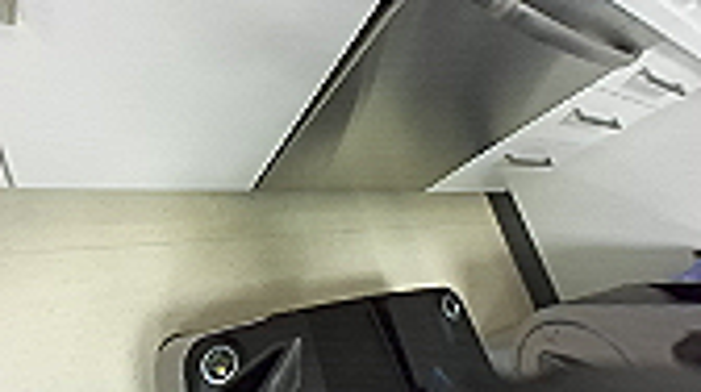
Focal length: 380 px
1. What's the camera depth reading for the bar handle at (552,27)?
Options: 0.528 m | 1.133 m | 0.246 m | 0.115 m
0.528 m
2. So which is further, the spot at (323,93) or the spot at (315,281)?
Options: the spot at (315,281) | the spot at (323,93)
the spot at (315,281)
3. How far off is the spot at (260,56) from whoever took this picture?
Options: 0.568 m | 0.300 m
0.568 m
4. How far does the camera sit from the spot at (306,348)?
Options: 0.670 m | 0.324 m
0.670 m
5. Which is further off, the spot at (248,223) or the spot at (123,248)?
Options: the spot at (123,248) | the spot at (248,223)
the spot at (248,223)
